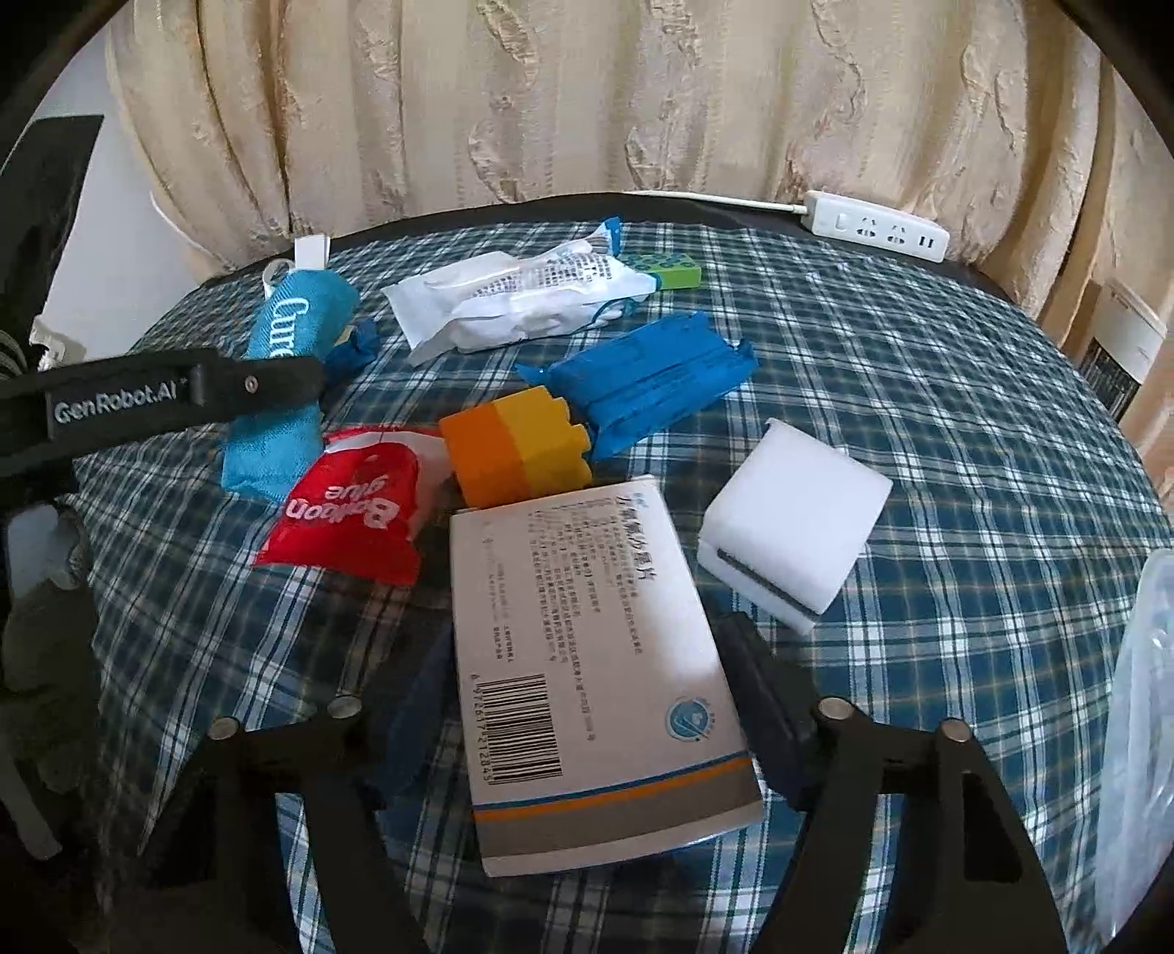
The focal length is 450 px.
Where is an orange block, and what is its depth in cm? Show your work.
Position in the image: (508, 452)
Opposite edges: (454, 473), (584, 428)
Span in pixels = sqrt((584 - 454)^2 + (473 - 428)^2) = 138 px
Physical span: about 4.2 cm
Distance from the camera = focal length * physical span / span in pixels = 450 * 4.2 / 138 = 13.7 cm
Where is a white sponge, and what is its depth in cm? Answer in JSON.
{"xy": [793, 514], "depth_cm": 11.6}
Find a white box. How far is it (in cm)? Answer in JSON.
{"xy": [588, 661], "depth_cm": 9.9}
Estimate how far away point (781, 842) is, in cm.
8.3
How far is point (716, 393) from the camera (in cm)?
17.7
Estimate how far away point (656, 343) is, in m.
0.18
